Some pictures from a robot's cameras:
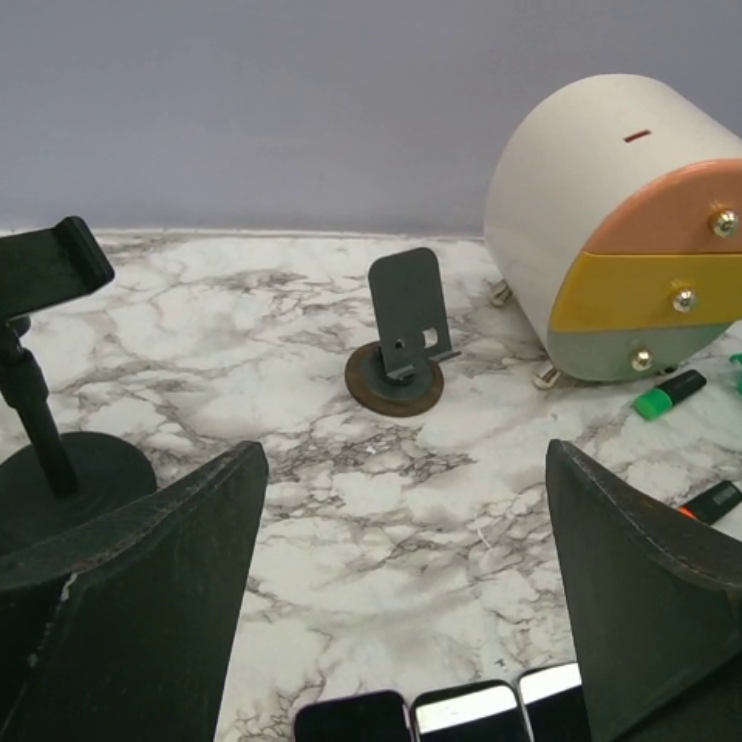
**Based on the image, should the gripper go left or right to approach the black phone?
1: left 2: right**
2: right

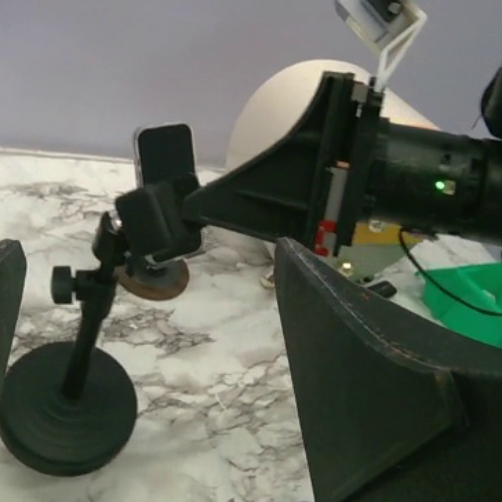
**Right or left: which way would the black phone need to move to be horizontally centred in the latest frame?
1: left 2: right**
2: right

